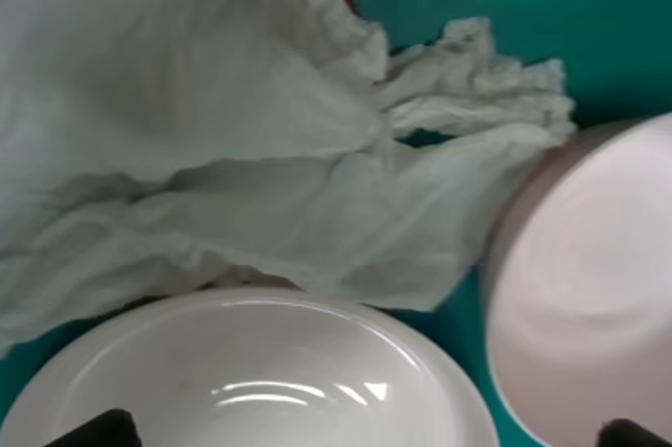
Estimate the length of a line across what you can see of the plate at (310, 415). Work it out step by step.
Actual size ≈ 16.9 cm
Edge pixels: (7, 419), (489, 419)
Apparent size = 489 − 7 = 482 px
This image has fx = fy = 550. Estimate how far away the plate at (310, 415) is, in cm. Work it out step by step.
Depth = focal length × actual size ÷ apparent size = 550 × 16.9 ÷ 482 = 19.3 cm
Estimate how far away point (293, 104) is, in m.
0.135
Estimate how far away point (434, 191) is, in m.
0.154
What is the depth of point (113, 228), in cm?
16.0
